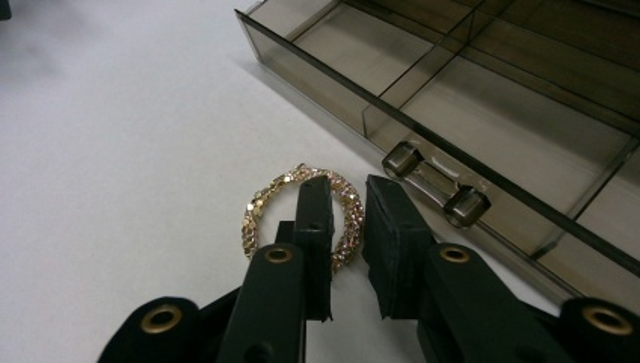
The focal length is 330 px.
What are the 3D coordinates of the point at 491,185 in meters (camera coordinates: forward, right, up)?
(0.089, 0.047, -0.001)

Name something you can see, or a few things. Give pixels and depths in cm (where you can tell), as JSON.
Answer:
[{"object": "bracelet", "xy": [350, 224]}, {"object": "drawer", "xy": [483, 129], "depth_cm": 12.7}]

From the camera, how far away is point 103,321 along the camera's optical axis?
11.9 centimetres

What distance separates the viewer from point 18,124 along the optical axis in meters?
0.185

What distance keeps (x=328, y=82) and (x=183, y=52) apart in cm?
11.2

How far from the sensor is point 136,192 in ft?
0.475

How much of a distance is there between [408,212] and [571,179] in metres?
0.074

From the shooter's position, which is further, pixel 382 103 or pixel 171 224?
pixel 171 224

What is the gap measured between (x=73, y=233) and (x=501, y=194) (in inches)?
6.52

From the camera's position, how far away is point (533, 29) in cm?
11.9

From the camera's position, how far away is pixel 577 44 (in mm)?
111

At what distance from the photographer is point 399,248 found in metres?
0.071

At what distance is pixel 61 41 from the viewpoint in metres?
0.222

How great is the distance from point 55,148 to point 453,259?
0.197 metres

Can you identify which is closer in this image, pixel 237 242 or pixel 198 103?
pixel 237 242

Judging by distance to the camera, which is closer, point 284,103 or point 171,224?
point 171,224

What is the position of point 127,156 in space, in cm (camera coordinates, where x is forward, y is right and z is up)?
(15.7, -9.2, 1.2)

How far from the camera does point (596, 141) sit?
0.116 m
